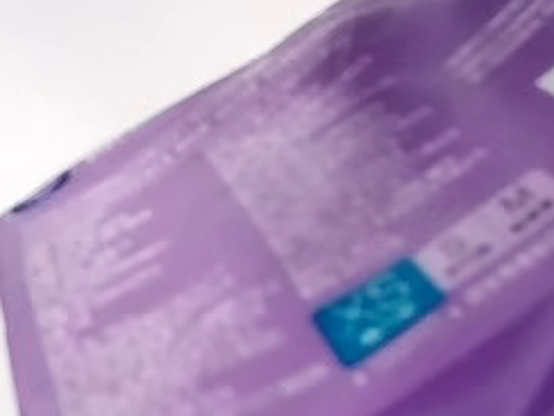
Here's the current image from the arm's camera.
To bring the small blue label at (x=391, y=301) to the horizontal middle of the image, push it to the left.
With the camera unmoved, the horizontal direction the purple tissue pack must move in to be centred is left.
